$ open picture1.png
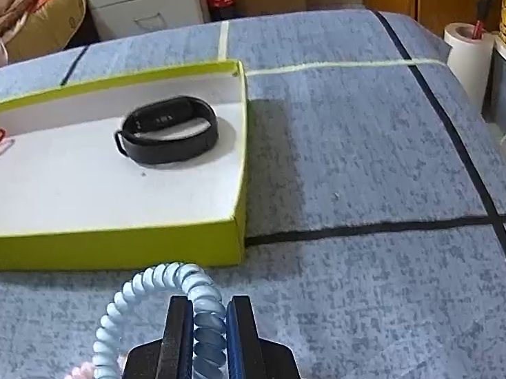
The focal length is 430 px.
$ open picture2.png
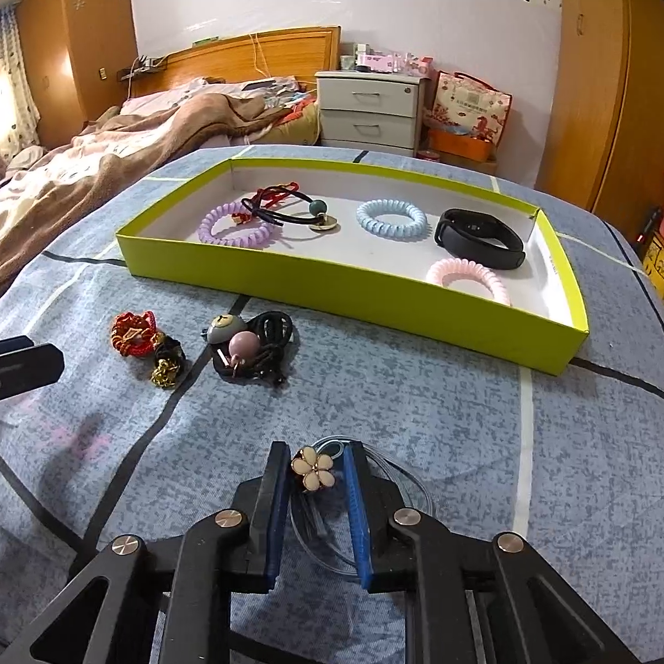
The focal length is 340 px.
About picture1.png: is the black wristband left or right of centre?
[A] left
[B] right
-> A
